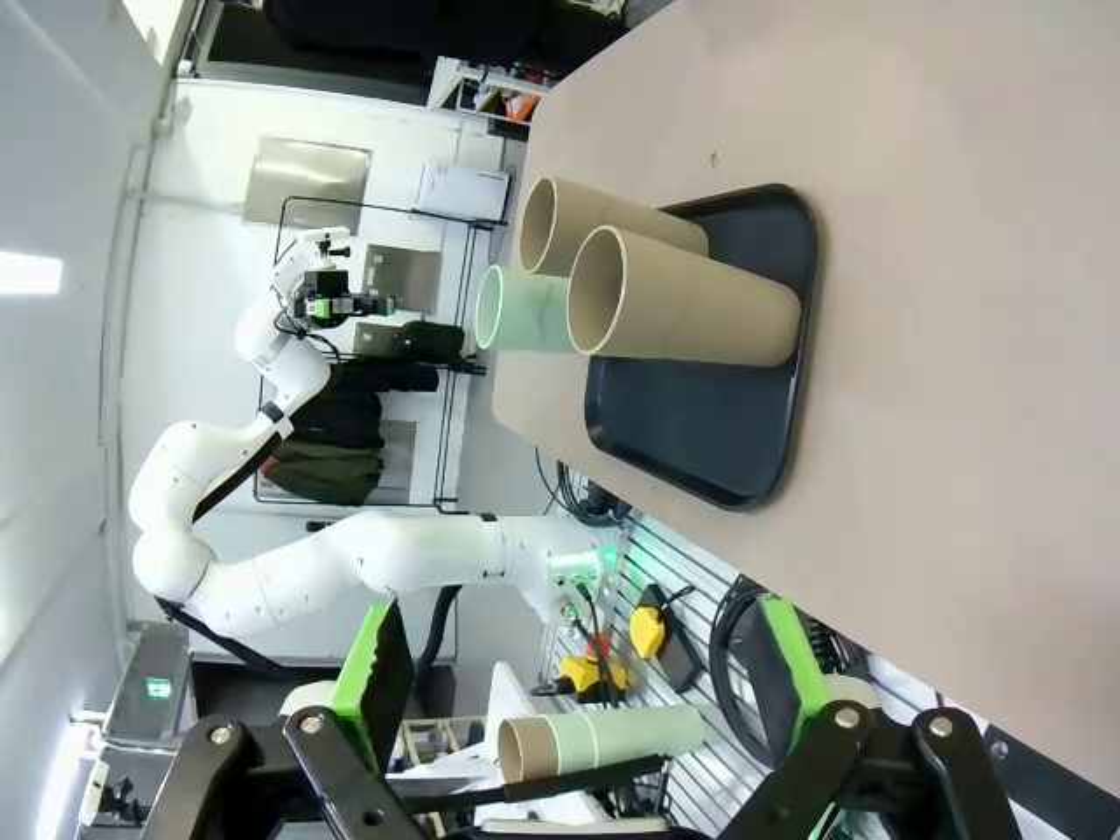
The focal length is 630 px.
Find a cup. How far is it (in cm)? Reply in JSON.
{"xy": [648, 298], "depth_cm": 37.8}
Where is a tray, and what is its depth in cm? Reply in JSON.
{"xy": [706, 427], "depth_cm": 54.9}
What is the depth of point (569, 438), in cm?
81.5
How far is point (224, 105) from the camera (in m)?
3.42
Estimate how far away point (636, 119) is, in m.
0.70
